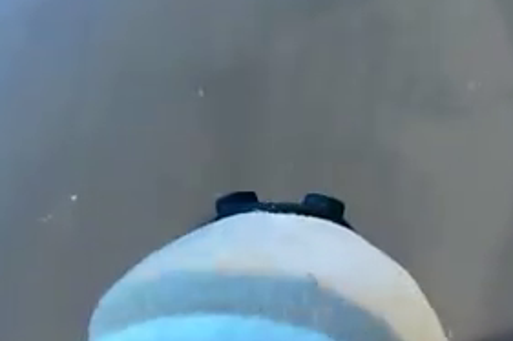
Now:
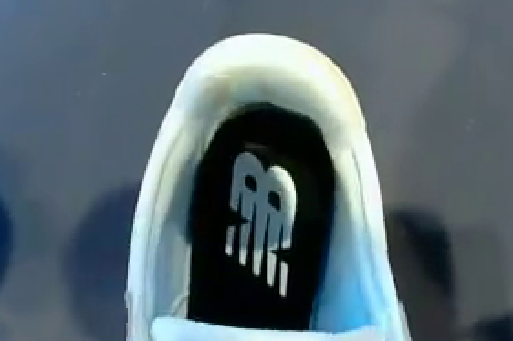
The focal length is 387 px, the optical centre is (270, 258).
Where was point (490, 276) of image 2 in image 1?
out of view
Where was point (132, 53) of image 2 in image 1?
[106, 160]
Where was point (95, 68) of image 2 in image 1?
[63, 179]
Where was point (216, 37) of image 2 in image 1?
[213, 134]
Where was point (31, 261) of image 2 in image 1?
out of view
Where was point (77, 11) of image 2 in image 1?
[45, 102]
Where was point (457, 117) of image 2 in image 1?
out of view
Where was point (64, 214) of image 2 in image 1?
out of view
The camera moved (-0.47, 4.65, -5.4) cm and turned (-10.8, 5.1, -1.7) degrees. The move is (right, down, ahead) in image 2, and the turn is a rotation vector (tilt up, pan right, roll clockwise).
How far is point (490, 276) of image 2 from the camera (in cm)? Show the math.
In image 1: out of view, so can't triangulate
Estimated depth: about 21.6 cm
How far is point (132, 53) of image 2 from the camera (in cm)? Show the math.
In image 1: (106, 160)
Lens distortion: too large to triangulate
Estimated depth: about 20.0 cm
